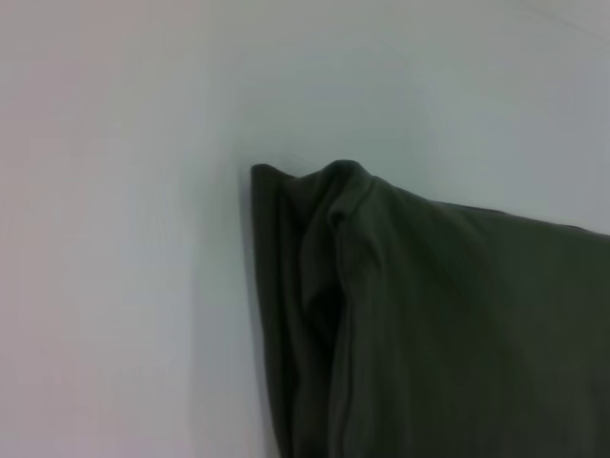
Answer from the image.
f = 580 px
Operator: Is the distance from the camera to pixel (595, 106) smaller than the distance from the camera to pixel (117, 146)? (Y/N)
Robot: N
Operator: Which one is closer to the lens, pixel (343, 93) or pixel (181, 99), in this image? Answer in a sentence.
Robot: Pixel (181, 99) is closer to the camera.
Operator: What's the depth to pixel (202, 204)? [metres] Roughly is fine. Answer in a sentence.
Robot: Pixel (202, 204) sits about 0.22 m away.
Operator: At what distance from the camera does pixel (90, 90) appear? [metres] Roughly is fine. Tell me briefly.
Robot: Roughly 0.21 m.
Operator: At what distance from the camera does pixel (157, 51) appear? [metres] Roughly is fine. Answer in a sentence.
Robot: The camera is 0.24 m from pixel (157, 51).
